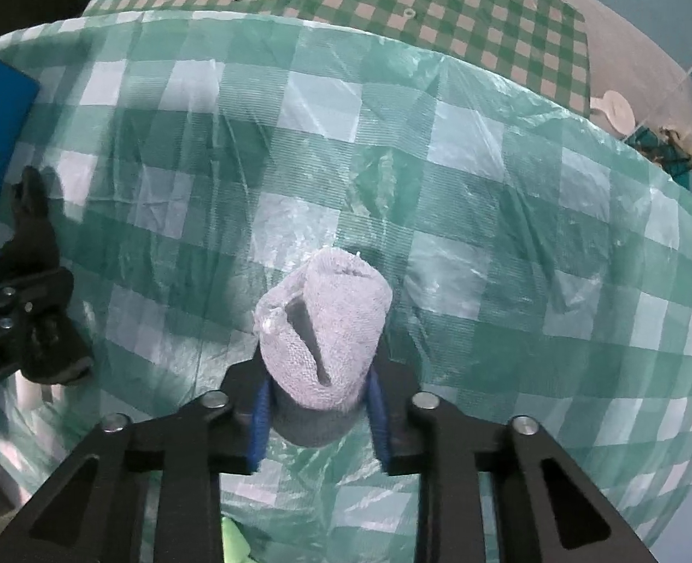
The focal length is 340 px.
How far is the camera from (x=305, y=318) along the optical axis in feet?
0.328

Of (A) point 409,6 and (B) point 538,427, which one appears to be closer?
(B) point 538,427

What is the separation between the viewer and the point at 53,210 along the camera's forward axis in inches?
5.30

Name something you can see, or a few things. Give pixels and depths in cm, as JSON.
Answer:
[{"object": "rolled grey sock", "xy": [327, 331], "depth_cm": 9.6}]

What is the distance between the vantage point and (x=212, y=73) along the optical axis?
0.428 ft

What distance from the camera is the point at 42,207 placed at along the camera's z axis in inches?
5.02

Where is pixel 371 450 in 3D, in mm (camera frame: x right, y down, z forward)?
(12, 75, 138)

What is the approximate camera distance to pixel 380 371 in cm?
9.8

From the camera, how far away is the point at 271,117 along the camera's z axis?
0.431ft

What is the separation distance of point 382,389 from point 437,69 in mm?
135

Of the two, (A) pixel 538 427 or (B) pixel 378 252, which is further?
(B) pixel 378 252

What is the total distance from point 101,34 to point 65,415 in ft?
0.794

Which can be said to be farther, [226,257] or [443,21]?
[443,21]

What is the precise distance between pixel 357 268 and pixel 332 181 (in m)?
0.044

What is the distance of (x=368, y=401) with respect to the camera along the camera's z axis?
0.098 metres

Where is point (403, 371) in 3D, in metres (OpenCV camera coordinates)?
(0.017, 0.027, 0.099)

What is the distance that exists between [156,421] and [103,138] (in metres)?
0.150

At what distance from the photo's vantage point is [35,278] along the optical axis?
0.348ft
